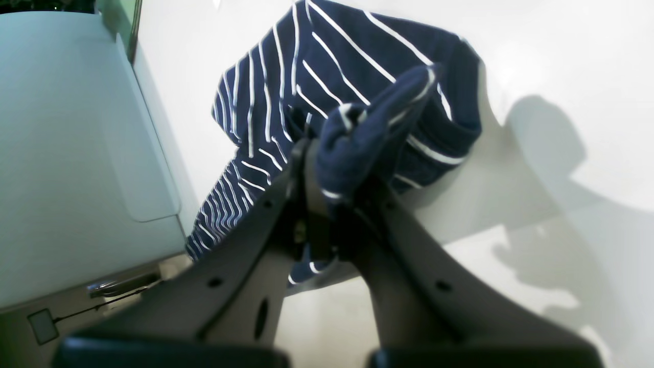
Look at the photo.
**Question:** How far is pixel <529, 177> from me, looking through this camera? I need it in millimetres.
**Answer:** 177 mm

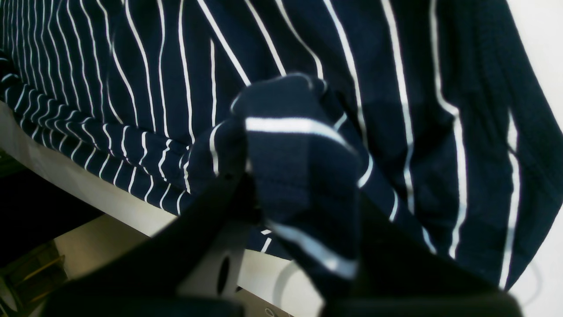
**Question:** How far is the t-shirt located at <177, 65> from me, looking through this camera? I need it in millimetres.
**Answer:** 200 mm

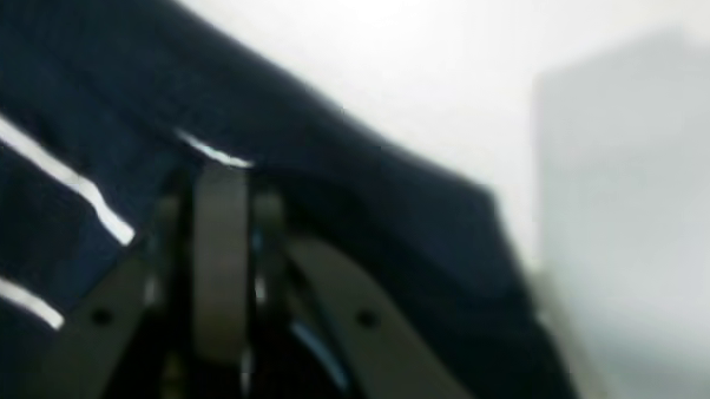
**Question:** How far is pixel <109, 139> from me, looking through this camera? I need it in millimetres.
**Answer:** 117 mm

